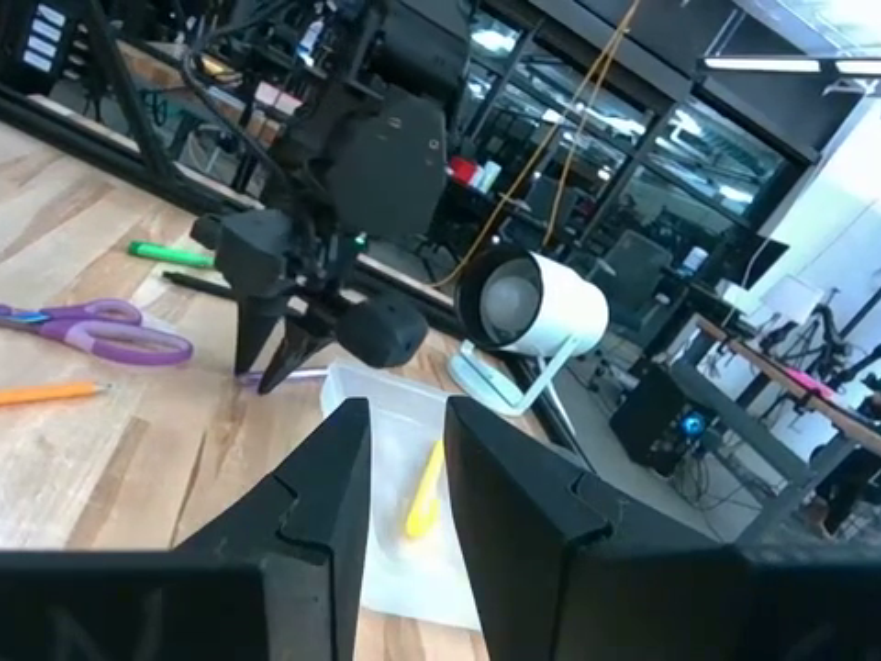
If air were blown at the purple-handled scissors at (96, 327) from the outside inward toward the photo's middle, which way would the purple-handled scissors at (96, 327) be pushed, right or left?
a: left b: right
b
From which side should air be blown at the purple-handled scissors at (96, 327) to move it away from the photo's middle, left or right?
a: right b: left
a
